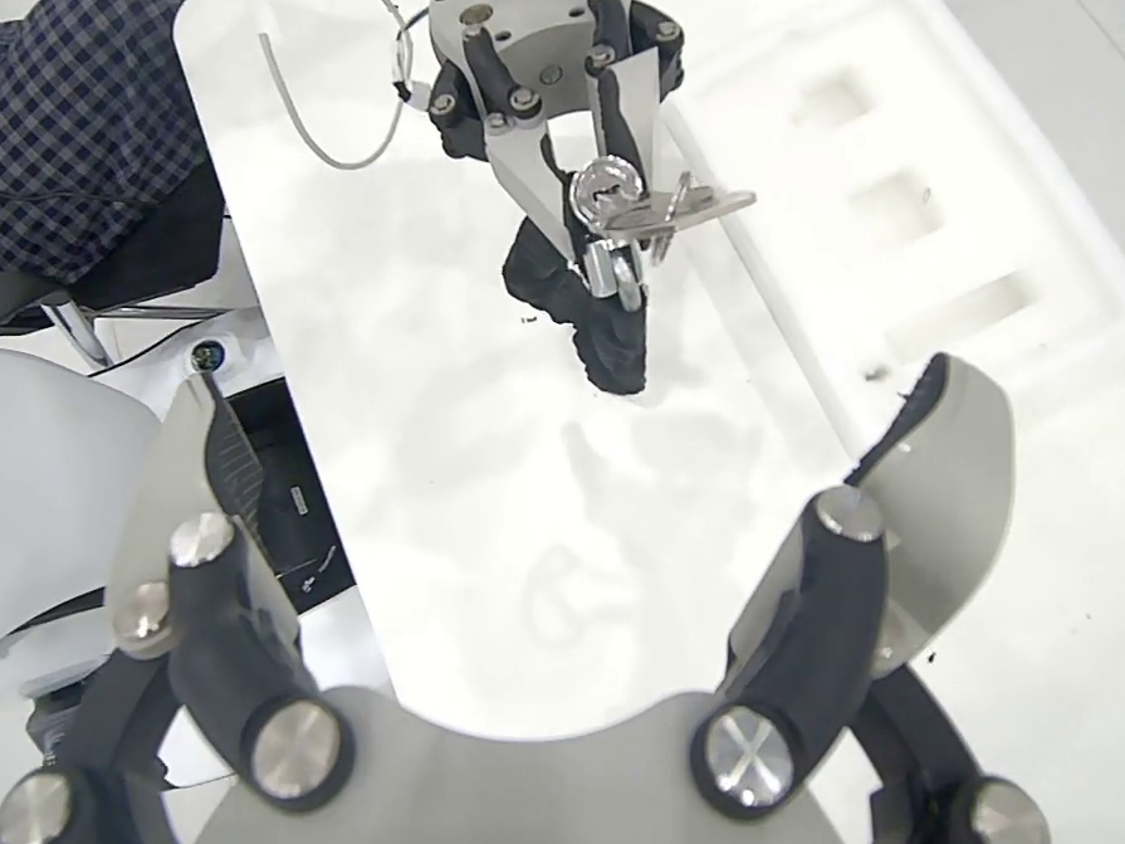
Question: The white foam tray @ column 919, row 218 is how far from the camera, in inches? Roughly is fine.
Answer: 16 in

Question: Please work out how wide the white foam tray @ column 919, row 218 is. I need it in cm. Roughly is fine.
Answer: 22 cm

